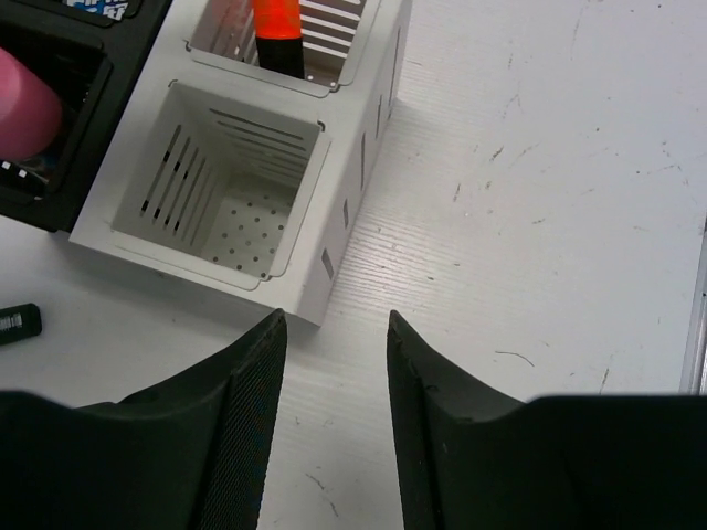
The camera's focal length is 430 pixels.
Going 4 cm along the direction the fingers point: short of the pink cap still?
Yes.
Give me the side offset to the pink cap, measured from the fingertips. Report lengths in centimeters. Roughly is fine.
left by 14
